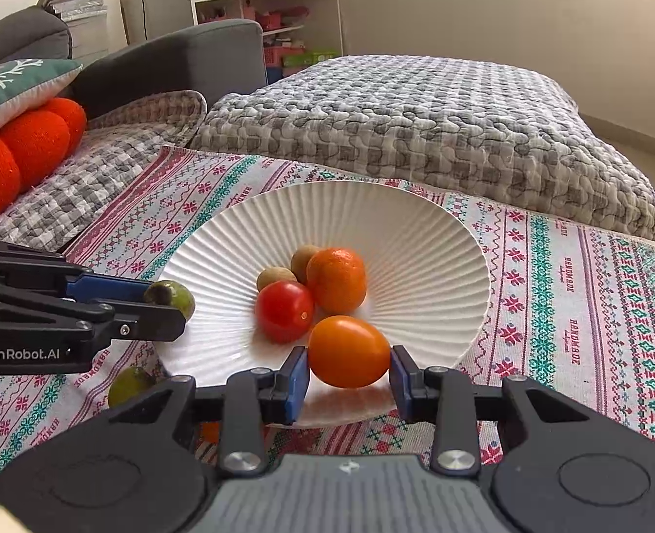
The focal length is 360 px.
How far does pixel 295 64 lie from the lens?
1.642 metres

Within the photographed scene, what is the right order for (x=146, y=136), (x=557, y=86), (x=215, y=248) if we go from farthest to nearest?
(x=557, y=86) → (x=146, y=136) → (x=215, y=248)

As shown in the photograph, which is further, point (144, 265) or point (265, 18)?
point (265, 18)

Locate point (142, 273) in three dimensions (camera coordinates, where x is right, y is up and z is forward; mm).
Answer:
(-165, -6, 294)

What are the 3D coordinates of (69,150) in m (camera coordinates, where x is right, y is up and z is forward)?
(-0.414, 0.185, 0.451)

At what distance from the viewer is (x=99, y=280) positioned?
0.170 meters

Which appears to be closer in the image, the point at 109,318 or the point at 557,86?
the point at 109,318

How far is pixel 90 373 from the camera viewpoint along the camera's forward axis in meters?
0.217

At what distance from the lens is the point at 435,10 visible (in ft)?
4.522

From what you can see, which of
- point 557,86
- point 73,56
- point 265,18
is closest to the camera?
point 557,86

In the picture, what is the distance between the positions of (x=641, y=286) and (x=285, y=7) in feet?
6.439

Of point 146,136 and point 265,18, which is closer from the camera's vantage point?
point 146,136

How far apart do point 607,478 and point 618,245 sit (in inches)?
12.69

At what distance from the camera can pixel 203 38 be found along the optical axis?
45.6cm

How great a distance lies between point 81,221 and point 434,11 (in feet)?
5.759

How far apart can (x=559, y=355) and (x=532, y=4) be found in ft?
5.790

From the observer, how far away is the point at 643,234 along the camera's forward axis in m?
0.283

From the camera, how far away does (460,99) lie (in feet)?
1.280

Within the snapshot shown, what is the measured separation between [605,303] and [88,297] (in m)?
0.350

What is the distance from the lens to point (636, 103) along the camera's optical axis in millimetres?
1142

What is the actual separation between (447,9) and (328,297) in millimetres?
1778

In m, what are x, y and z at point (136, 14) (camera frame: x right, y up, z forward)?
(-0.700, 0.901, 0.933)

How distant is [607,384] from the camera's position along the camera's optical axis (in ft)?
0.557
